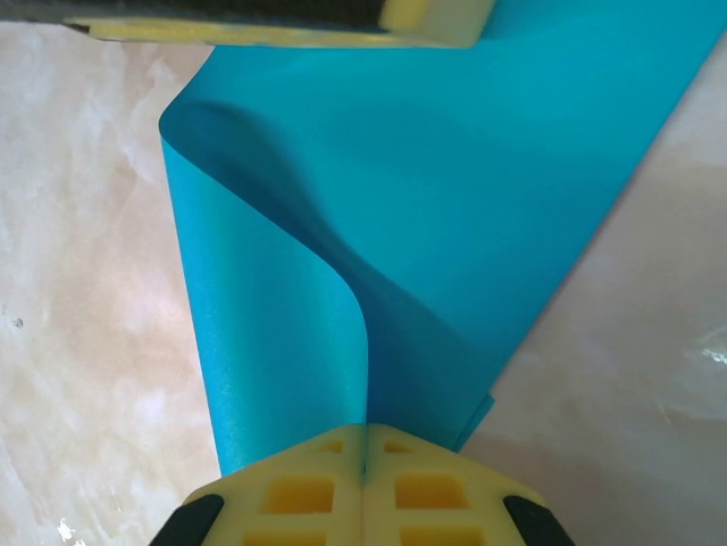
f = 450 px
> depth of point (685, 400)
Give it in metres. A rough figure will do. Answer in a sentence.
From the lens, point (685, 400) is about 0.07 metres away.
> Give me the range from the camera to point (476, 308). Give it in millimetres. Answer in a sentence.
From where the picture was taken, point (476, 308) is about 83 millimetres away.
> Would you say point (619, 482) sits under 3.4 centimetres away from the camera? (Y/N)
N
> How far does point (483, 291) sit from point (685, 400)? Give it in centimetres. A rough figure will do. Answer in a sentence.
In the real scene, point (685, 400) and point (483, 291) are separated by 4 centimetres, point to point.
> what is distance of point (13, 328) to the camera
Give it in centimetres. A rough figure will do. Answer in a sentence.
Looking through the camera, point (13, 328) is about 15 centimetres away.
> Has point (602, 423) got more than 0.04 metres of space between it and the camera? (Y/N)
Y
